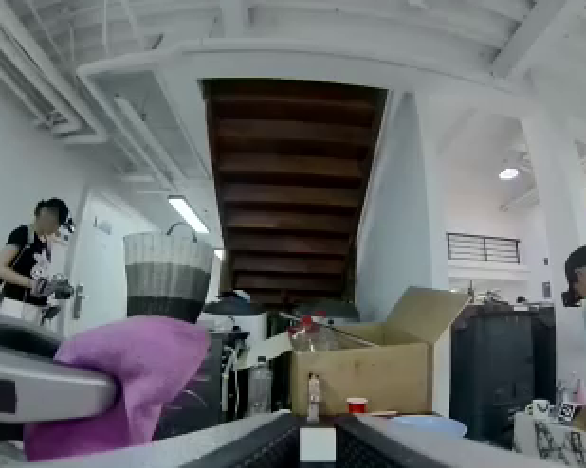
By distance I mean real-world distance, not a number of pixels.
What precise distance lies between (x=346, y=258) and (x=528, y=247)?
3523mm

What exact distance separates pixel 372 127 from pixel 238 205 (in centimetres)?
131.1

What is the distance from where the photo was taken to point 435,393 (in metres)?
1.145

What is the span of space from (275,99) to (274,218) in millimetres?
1062

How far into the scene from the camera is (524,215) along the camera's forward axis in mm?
3976

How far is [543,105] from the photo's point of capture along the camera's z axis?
146.6cm

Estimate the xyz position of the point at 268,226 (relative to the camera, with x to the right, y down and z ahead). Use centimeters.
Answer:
(-22.4, -7.1, 261.9)

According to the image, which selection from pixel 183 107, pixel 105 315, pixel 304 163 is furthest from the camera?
pixel 105 315

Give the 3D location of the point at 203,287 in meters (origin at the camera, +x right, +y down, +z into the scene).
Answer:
(-0.425, 0.245, 1.327)

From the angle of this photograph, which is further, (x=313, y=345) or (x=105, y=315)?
(x=105, y=315)

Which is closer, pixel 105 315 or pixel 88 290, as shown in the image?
pixel 88 290

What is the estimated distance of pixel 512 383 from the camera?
46.07 inches

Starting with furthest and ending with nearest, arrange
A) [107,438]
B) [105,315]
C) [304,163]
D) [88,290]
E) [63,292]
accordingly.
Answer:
[105,315], [88,290], [304,163], [63,292], [107,438]

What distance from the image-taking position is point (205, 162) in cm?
270.4

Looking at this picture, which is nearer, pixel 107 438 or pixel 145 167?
pixel 107 438

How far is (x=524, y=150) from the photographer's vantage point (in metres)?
2.627

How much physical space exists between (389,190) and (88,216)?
2.773 meters

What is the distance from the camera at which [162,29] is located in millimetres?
1573

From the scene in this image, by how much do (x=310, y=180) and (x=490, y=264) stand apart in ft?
11.088

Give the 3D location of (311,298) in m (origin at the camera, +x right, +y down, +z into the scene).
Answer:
(0.200, 0.696, 3.044)

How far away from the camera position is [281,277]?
3.089 m

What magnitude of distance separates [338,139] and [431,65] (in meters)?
0.810

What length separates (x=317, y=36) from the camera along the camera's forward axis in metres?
1.526
